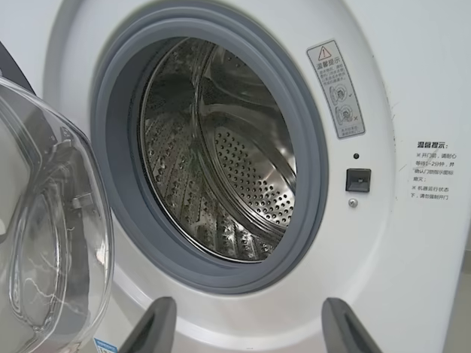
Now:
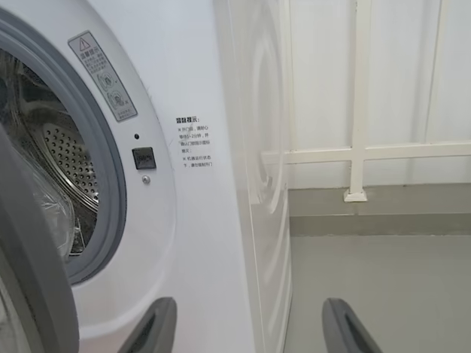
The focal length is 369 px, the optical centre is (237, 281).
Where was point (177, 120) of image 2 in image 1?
[420, 144]
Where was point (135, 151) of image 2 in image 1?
[350, 171]
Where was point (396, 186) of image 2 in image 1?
out of view
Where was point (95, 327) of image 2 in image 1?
[249, 339]
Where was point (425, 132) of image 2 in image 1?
out of view
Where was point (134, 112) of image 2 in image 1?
[361, 130]
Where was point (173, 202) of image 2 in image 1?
[378, 230]
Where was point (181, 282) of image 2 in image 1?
[363, 317]
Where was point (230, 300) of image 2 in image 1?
[417, 349]
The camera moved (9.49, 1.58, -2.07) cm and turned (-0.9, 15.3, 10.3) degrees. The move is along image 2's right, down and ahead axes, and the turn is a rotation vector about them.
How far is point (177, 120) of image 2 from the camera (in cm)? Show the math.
In image 1: (420, 144)
Lens distortion: small
With the camera's turn undone = (420, 144) rotated by (0.9, -15.3, -10.3) degrees = (285, 129)
Disparity in x = 285 - 177 = 108 px
Pixels from centre = 285 - 237 = 48 px
Depth = (focal length × move right - pixels from centre × move ahead) / disparity = (369 × 9.49 - 48 × (-2.07)) / 108 = (3501.81 - (-99.36)) / 108 = 3601.17 / 108 = 33.3 cm
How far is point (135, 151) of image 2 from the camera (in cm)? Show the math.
In image 1: (350, 171)
Lens distortion: small
With the camera's turn undone = (350, 171) rotated by (0.9, -15.3, -10.3) degrees = (228, 160)
Disparity in x = 228 - 135 = 93 px
Pixels from centre = 228 - 237 = -9 px
Depth = (focal length × move right - pixels from centre × move ahead) / disparity = (369 × 9.49 - (-9) × (-2.07)) / 93 = (3501.81 - 18.63) / 93 = 3483.18 / 93 = 37.5 cm
